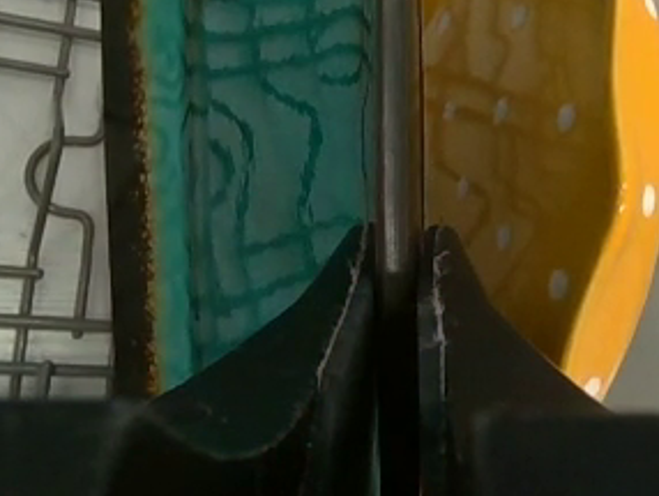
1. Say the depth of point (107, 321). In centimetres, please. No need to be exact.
Around 32 centimetres
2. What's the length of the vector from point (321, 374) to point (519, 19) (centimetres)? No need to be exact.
Around 17 centimetres
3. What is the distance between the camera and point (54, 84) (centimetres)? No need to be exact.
Around 33 centimetres
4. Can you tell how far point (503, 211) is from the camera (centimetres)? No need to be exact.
Around 23 centimetres
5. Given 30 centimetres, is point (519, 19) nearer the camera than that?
Yep
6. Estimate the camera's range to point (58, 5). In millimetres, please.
Around 328 millimetres
